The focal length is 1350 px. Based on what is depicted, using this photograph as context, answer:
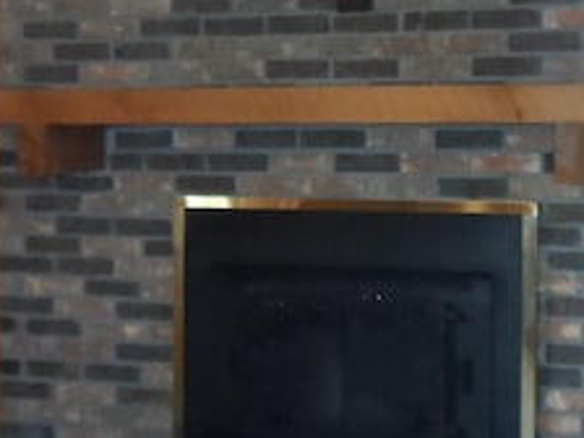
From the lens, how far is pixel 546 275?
3.49 m

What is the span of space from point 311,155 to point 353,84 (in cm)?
24

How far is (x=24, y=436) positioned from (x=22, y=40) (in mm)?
1153

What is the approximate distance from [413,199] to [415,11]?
50 centimetres

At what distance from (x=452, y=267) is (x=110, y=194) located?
104cm

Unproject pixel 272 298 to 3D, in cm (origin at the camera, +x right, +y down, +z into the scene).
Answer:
(-5, 21, 365)

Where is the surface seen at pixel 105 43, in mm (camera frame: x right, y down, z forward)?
(-530, -504, 3905)

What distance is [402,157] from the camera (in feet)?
11.9

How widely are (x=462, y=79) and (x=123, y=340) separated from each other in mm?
1237

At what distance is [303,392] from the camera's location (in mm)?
3635

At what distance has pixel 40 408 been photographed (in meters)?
4.02

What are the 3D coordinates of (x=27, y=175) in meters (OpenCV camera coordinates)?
(-0.75, -0.12, 3.92)

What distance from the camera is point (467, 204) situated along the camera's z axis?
3.53 meters

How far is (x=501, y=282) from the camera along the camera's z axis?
3.50m

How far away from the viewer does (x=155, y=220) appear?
12.7 ft

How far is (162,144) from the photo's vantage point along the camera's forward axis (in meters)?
3.88

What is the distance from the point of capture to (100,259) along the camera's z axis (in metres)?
3.95

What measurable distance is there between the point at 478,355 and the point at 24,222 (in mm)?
1412
